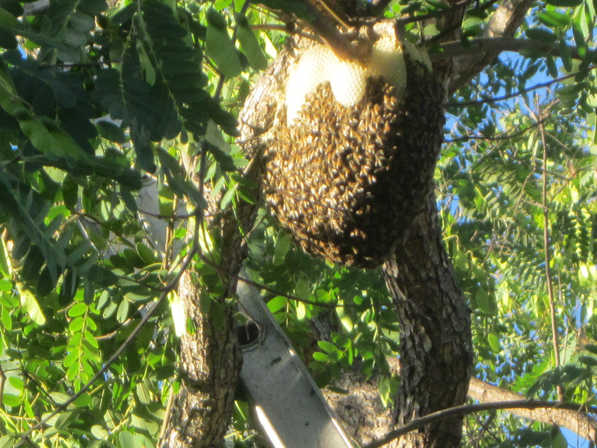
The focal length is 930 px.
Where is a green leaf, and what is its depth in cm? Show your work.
Position in the image: (250, 44)
Endpoints: (236, 14), (262, 69)
Size in the image = √((262 − 236)² + (69 − 14)²) = 61 px
Real size ≈ 6.1 cm
Depth = focal length × real size ÷ size in the image = 930 × 6.1 ÷ 61 = 93.0 cm
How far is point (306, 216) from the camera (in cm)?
106.7
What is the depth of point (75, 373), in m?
1.371
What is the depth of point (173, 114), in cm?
89.4
